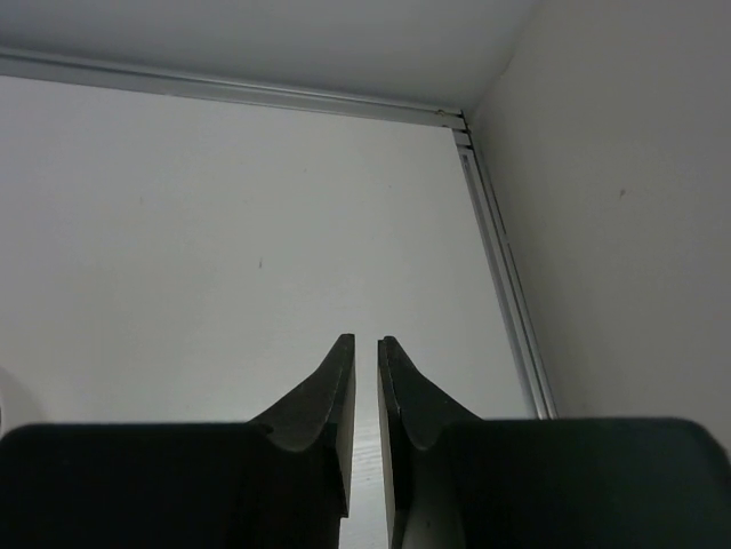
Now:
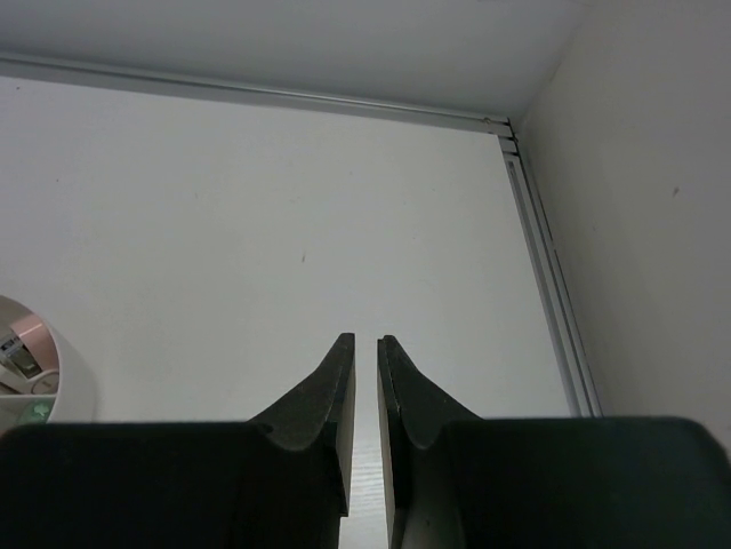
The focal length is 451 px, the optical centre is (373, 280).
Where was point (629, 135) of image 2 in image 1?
[579, 135]
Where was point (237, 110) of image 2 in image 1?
[181, 103]
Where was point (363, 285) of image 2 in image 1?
[323, 289]
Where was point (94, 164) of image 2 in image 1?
[21, 166]
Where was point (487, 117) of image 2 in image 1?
[441, 109]
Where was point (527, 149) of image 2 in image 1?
[480, 141]
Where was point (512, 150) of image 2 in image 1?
[466, 143]
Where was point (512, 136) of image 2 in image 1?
[465, 129]
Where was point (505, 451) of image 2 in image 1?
on the gripper
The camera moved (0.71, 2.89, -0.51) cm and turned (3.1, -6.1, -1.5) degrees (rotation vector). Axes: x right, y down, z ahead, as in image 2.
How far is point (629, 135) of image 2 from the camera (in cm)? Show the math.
Same point in image 1: (579, 135)
Lens distortion: small
Corrected for the turn = (579, 135) rotated by (-3.1, 6.1, 1.5) degrees = (640, 160)
Disparity in y = 160 - 135 = 25 px
Pixels from centre = 160 - 280 = -120 px
Depth = (focal length * move down - pixels from centre * move ahead) / disparity = (451 * 2.89 - (-120) * (-0.51)) / 25 = (1303.39 - 61.2) / 25 = 1242.19 / 25 = 49.7 cm
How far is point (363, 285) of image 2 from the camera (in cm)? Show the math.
Same point in image 1: (323, 289)
Lens distortion: small
Corrected for the turn = (323, 289) rotated by (-3.1, 6.1, 1.5) degrees = (371, 313)
Disparity in y = 313 - 285 = 28 px
Pixels from centre = 313 - 280 = 33 px
Depth = (focal length * move down - pixels from centre * move ahead) / disparity = (451 * 2.89 - 33 * (-0.51)) / 28 = (1303.39 - (-16.83)) / 28 = 1320.22 / 28 = 47.2 cm
